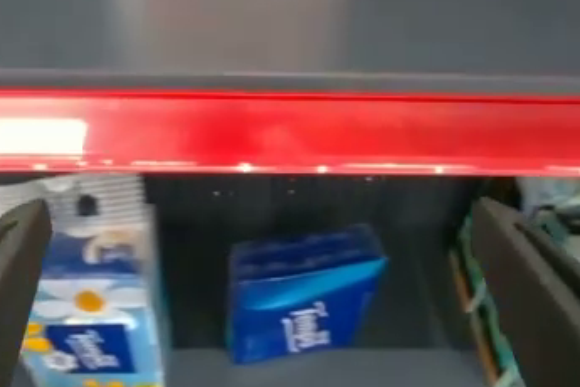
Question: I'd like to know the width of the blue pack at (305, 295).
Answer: Roughly 14.8 cm.

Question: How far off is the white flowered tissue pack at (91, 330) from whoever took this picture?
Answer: About 50.5 cm.

